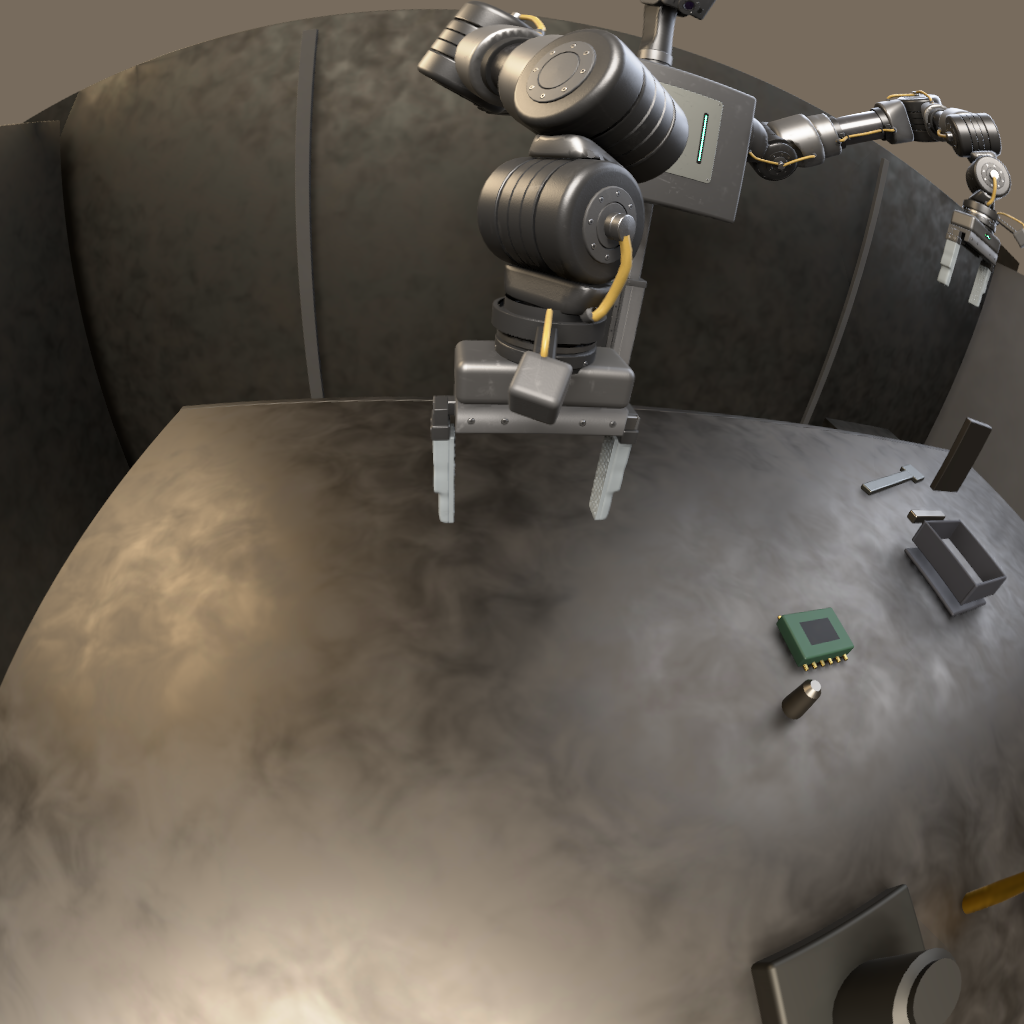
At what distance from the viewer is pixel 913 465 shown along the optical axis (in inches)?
27.03

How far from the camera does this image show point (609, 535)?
44.3cm

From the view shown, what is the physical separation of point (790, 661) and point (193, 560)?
21.50 inches

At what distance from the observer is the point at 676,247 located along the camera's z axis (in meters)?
1.151

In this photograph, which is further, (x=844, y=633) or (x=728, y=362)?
(x=728, y=362)

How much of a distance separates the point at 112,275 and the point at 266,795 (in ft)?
5.277

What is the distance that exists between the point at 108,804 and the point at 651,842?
0.362m

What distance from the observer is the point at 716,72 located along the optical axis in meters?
0.781

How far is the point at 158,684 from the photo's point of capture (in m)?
0.262

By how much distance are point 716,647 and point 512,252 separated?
12.96 inches

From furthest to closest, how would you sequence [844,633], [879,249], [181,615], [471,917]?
[879,249]
[844,633]
[181,615]
[471,917]

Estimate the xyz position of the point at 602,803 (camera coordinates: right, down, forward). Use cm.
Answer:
(5.7, 18.3, 24.7)

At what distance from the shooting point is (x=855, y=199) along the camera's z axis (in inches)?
39.59

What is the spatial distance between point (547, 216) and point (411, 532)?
30.1cm

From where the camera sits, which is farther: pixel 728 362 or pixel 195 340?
pixel 728 362

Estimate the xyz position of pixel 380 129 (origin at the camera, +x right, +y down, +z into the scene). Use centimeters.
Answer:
(-33.6, -97.9, 86.6)

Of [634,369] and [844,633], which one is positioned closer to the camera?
[844,633]

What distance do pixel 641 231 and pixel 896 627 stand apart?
1.534 ft

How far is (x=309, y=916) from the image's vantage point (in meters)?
0.171

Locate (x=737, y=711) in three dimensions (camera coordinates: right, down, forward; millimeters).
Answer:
(171, 152, 301)

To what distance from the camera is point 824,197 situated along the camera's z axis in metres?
1.016

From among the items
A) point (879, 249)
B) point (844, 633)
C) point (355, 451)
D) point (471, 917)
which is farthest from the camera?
point (879, 249)

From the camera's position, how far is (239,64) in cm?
64.6
